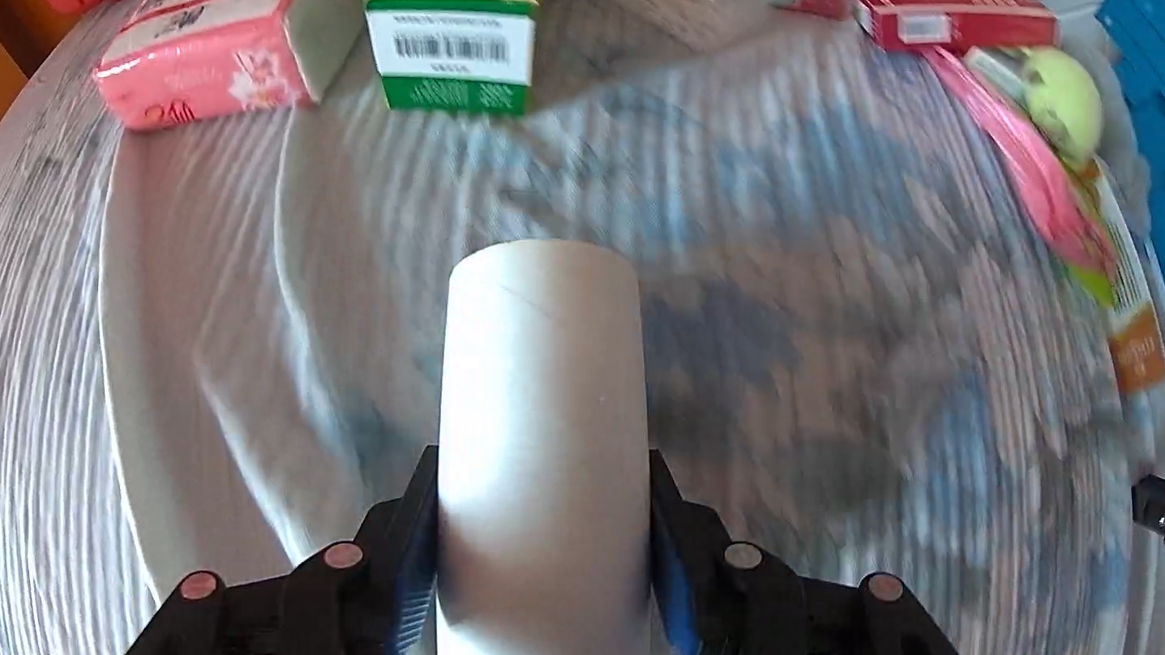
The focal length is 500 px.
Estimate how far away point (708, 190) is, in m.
0.154
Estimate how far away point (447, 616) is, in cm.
8.5
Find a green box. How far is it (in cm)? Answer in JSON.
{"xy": [456, 3], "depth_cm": 12.0}
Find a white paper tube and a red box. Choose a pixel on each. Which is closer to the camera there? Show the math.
White paper tube: at (541, 592), depth ≈ 7.8 cm
Red box: at (905, 14), depth ≈ 16.6 cm
Comparison: 7.8 < 16.6
Answer: white paper tube
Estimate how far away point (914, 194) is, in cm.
15.9
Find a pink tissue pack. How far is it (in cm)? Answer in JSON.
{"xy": [257, 25], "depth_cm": 12.7}
